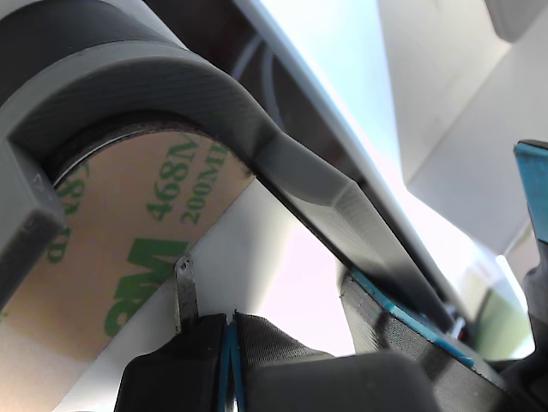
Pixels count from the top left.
the spot at pixel x=18, y=349 depth value: 9.5 cm
depth at the spot at pixel x=394, y=113: 29.0 cm
the spot at pixel x=304, y=170 z-depth: 11.1 cm
spatial distance the spot at pixel x=435, y=98 to the spot at pixel x=50, y=208: 26.6 cm
sensor-to-spot at pixel x=172, y=144 distance: 9.5 cm
nearer item, the spot at pixel x=148, y=204 vs the spot at pixel x=50, y=208: the spot at pixel x=50, y=208
